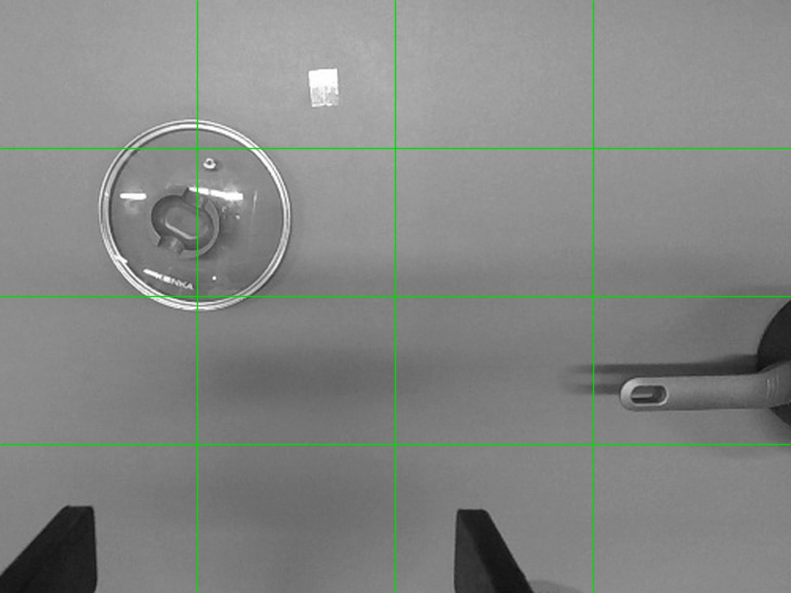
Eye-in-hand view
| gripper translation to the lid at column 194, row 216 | Left by 3.6 inches, up by 3.7 inches and forward by 13.6 inches. |
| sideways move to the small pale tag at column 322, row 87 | Right by 0.6 inches. |
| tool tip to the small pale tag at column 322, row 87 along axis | 15.1 inches. |
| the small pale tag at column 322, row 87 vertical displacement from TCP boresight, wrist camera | Up by 8.1 inches. |
